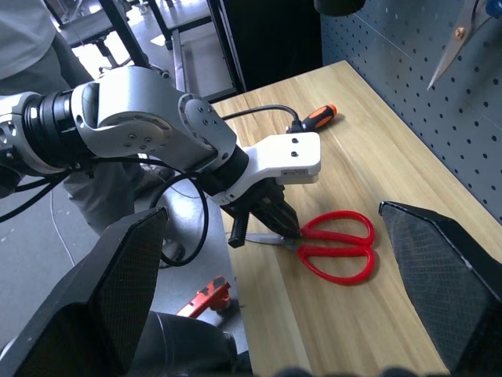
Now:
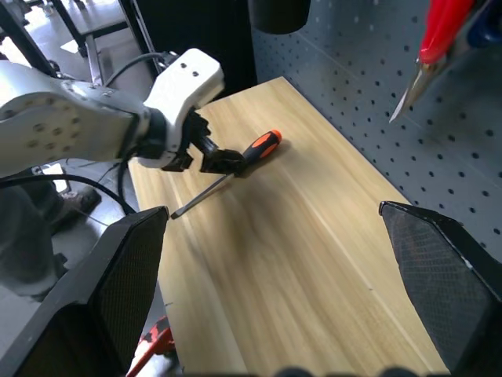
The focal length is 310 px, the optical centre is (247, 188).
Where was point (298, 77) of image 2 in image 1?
[359, 60]
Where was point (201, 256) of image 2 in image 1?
hidden
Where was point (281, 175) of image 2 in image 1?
[333, 143]
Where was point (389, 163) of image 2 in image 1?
[434, 135]
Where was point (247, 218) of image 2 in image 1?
hidden
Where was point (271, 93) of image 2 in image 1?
[333, 75]
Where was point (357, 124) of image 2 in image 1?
[407, 100]
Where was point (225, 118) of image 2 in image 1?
[289, 95]
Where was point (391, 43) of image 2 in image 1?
[437, 21]
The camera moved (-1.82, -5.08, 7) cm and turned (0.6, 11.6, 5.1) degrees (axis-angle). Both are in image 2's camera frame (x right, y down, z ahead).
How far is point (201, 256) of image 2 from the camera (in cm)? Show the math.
In image 1: hidden, so can't triangulate
Depth ~ 34.6 cm
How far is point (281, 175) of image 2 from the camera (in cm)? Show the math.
In image 1: (333, 143)
Lens distortion: small
Without the rotation = (333, 143) rotated by (-0.6, -11.6, -5.1) degrees = (264, 143)
Disparity in y = 143 - 175 = -32 px
Pixels from centre = 143 - 188 = -45 px
Depth = (focal length * move down - pixels from centre * move ahead) / disparity = (310 * (-5.08) - (-45) * 7) / (-32) = (-1574.8 - (-315)) / (-32) = -1259.8 / (-32) = 39.4 cm
